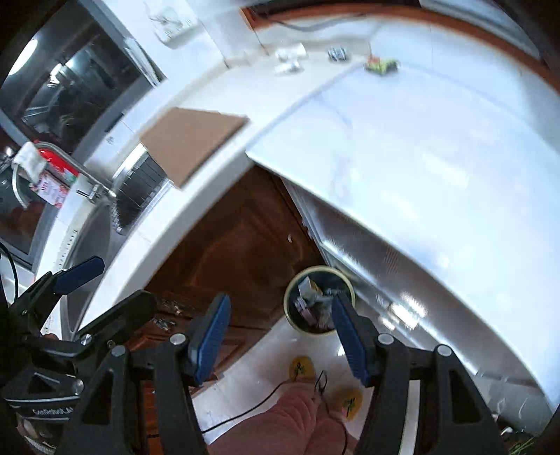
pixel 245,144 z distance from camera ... 11.5 inches.
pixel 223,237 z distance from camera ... 15.8 inches.
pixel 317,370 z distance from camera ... 30.1 inches.
